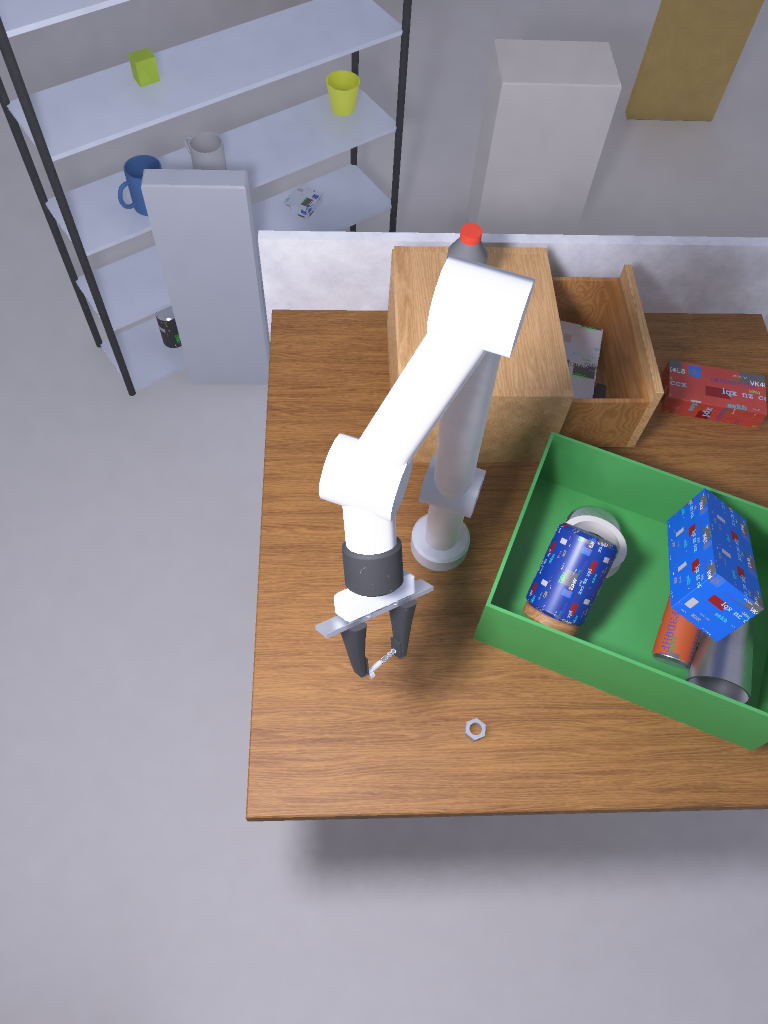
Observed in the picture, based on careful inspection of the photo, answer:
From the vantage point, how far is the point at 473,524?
4.072 ft

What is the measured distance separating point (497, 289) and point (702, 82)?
9.099ft

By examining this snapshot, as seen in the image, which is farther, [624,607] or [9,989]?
[9,989]

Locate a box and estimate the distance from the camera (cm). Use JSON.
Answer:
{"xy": [712, 566], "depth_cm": 96.1}

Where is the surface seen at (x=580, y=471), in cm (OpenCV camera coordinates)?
(29.9, -6.2, 122.9)

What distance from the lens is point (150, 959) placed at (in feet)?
5.20

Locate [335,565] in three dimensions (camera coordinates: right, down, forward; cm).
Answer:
(-7.2, 7.9, 119.7)

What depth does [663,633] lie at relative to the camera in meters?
1.11

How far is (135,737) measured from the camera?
179.4cm

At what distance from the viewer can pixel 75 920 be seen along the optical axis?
161.4cm

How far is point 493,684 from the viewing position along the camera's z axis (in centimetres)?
111.8

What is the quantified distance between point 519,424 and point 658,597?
32.7 cm

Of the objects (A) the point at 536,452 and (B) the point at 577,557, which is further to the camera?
(A) the point at 536,452

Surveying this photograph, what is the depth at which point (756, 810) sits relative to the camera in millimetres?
1775

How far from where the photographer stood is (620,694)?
1.11 m

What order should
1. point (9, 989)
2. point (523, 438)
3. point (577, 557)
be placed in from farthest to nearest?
point (9, 989) > point (523, 438) > point (577, 557)

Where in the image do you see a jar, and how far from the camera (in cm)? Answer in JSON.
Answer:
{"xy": [569, 579], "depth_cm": 105.0}

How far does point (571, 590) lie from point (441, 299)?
1.737ft

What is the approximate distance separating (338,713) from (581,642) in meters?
0.34
